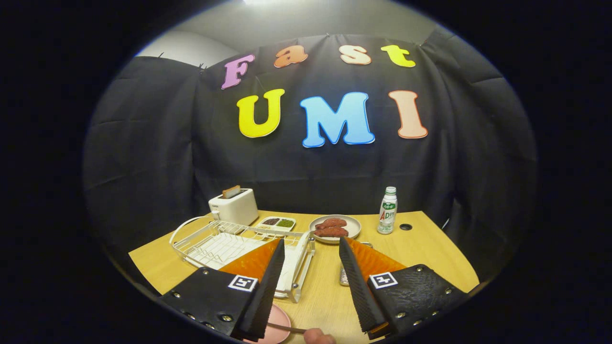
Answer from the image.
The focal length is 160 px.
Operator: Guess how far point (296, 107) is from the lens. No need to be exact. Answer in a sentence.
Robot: It's 720 mm away.
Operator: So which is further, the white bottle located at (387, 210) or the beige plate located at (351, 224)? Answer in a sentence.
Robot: The beige plate is more distant.
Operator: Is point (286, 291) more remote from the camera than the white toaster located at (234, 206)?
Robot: nope
